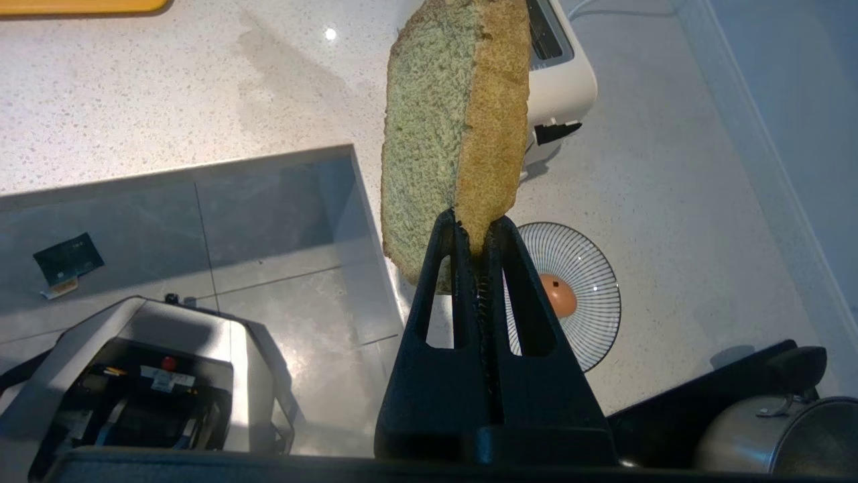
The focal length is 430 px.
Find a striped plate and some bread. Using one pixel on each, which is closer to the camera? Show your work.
Striped plate: pixel (590, 296), depth ~ 53.5 cm
Bread: pixel (456, 127), depth ~ 12.9 cm
Compare the depths: 12.9 < 53.5
Answer: bread
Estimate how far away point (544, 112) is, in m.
0.41
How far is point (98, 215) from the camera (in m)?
1.21
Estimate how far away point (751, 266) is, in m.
0.63
